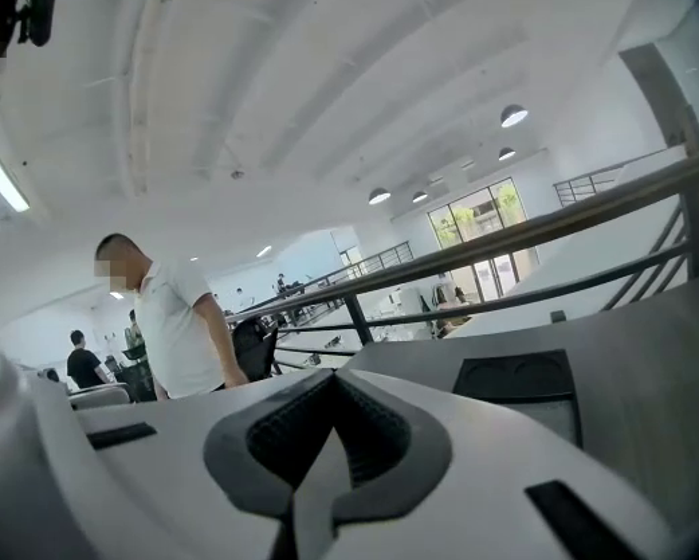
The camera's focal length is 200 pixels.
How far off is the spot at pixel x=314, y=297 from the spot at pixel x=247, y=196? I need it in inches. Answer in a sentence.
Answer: Measured in 3D, the distance from the spot at pixel x=247, y=196 to the spot at pixel x=314, y=297 is 167.9 inches.
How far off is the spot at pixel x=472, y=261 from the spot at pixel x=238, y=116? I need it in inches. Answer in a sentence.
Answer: Measured in 3D, the distance from the spot at pixel x=238, y=116 to the spot at pixel x=472, y=261 is 143.8 inches.
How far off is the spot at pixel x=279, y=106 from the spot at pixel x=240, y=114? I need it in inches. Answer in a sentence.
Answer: Measured in 3D, the distance from the spot at pixel x=240, y=114 to the spot at pixel x=279, y=106 is 30.1 inches.
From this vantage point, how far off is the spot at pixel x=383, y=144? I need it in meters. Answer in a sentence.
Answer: In camera coordinates, the spot at pixel x=383, y=144 has a depth of 4.957 meters.
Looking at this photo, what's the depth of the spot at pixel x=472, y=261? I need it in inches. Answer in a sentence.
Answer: The distance between the lens and the spot at pixel x=472, y=261 is 25.0 inches.
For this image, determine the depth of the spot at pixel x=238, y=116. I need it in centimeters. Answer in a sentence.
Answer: Measured from the camera, the spot at pixel x=238, y=116 is 233.2 centimeters away.
